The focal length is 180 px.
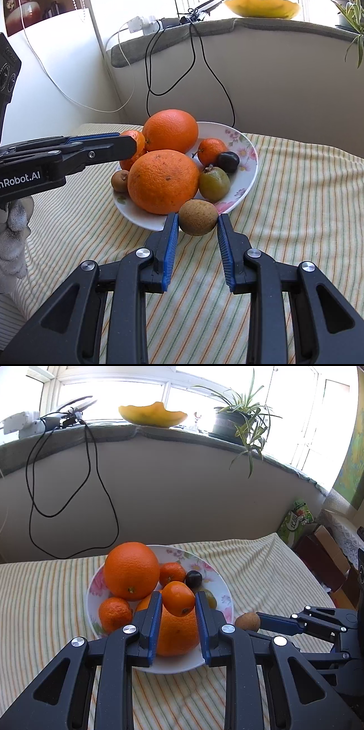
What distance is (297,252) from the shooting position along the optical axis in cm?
13.6

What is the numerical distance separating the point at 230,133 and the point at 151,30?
17.14 inches

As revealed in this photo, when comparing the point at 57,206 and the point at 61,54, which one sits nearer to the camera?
the point at 57,206

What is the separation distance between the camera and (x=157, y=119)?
20.7 centimetres

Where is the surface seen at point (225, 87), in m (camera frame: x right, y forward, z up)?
(0.106, 0.403, 0.235)

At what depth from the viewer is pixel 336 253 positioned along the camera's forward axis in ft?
0.388

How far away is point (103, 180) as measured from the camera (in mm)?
277

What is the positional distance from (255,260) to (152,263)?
0.150 ft

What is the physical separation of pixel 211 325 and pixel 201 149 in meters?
0.188

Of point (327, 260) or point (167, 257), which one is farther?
point (327, 260)

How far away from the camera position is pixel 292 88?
0.316 metres

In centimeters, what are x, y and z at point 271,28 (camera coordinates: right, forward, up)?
(17.8, 24.0, 31.3)

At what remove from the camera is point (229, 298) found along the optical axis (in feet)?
0.421

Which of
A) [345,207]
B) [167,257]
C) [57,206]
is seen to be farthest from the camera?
[57,206]

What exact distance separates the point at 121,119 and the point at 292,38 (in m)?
0.619

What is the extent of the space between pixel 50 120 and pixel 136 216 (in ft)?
1.519

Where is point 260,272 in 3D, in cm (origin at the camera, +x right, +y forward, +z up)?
(3.1, 6.2, -3.7)

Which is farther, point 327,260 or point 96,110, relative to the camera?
point 96,110

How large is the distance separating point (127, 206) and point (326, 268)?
0.696 ft

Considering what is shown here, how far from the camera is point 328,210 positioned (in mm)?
151

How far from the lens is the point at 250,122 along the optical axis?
17.51 inches

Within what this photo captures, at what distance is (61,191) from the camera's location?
29.1 centimetres

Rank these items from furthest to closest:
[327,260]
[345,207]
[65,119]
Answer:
[65,119]
[345,207]
[327,260]
